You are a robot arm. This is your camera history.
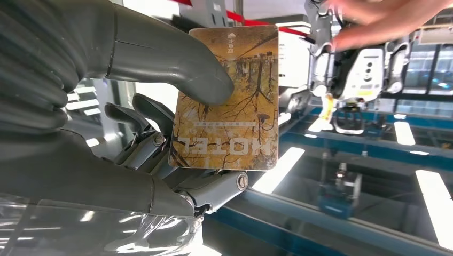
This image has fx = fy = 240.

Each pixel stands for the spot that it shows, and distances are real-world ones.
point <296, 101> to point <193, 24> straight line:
4.7 m
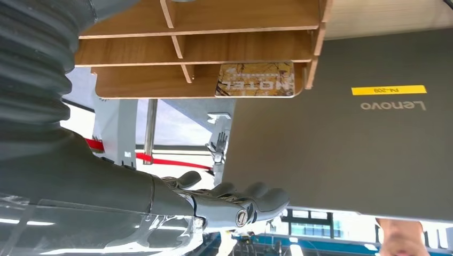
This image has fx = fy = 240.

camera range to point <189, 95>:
0.2 m
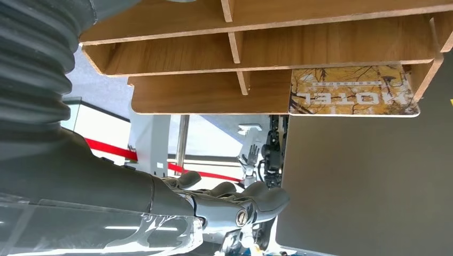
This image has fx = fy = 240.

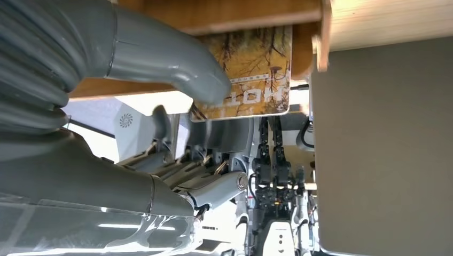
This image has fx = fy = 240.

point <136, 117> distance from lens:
1.5 m
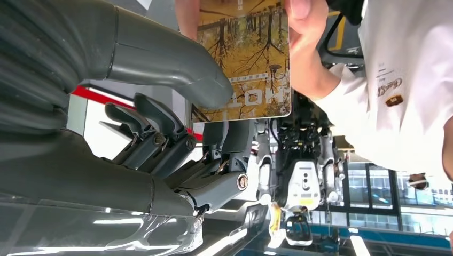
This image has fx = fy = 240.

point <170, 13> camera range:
1.5 m
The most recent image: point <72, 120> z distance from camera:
3.6 m
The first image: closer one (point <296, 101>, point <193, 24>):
point <193, 24>
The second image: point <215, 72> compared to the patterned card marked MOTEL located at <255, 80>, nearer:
the patterned card marked MOTEL located at <255, 80>
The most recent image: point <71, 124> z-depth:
3.6 m
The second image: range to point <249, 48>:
0.2 m
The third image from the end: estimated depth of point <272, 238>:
1.9 m
